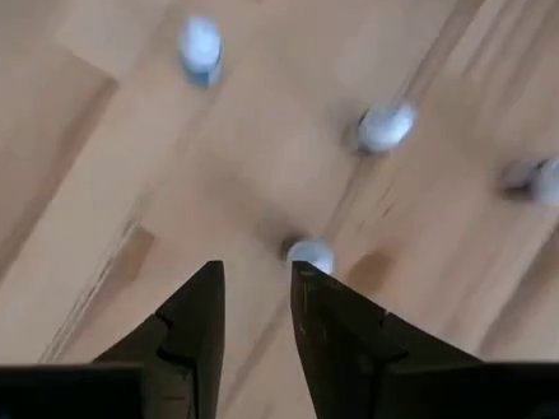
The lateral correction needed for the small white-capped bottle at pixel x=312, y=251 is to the right.
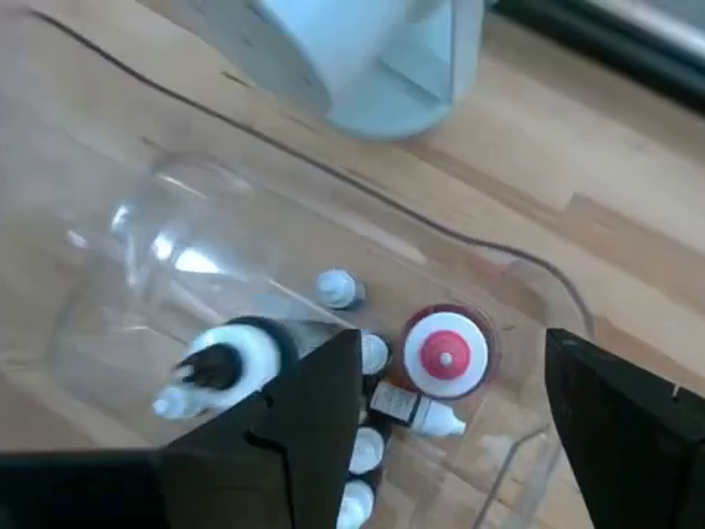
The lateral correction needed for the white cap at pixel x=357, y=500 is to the left.
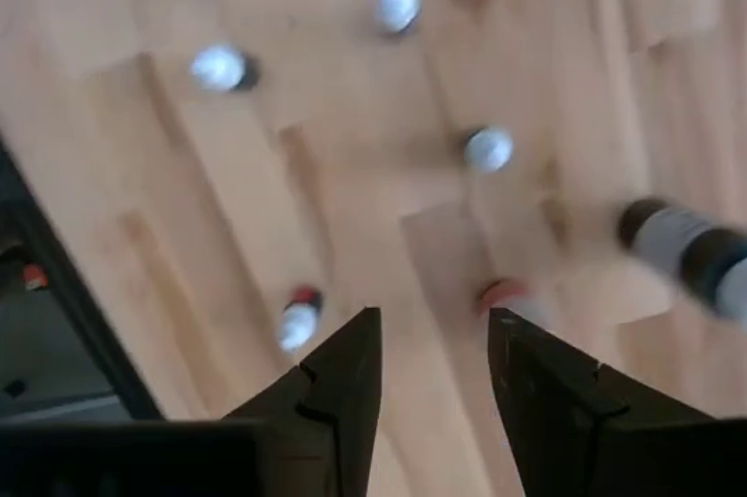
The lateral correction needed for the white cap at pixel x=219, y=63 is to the left.
